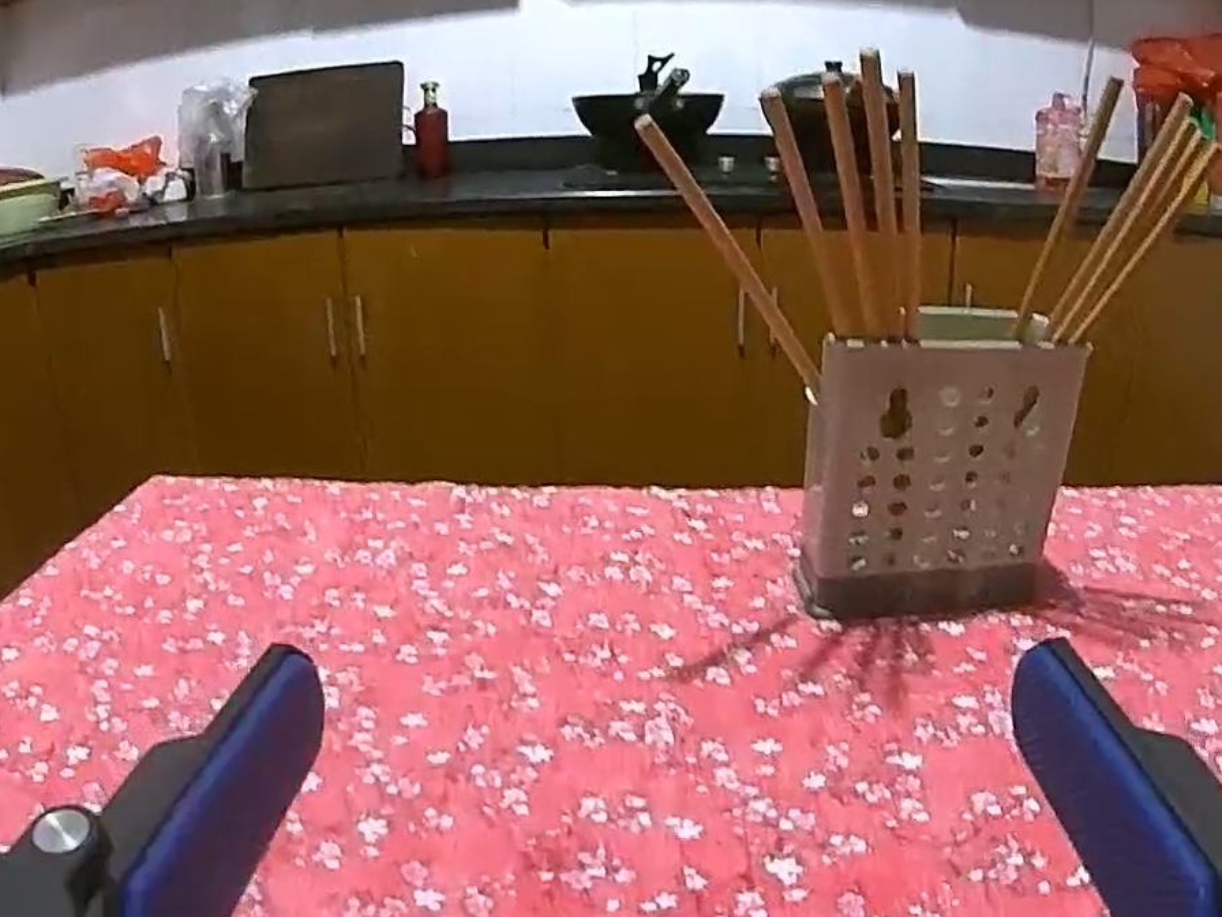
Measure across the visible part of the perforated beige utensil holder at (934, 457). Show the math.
Real span ≈ 16.2 cm
Opposite edges: (901, 615), (964, 309)
Span in the image = √((964 − 901)² + (615 − 309)²) = 312 px
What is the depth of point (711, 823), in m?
0.277
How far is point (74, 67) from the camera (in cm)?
177.0
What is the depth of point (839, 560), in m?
0.403
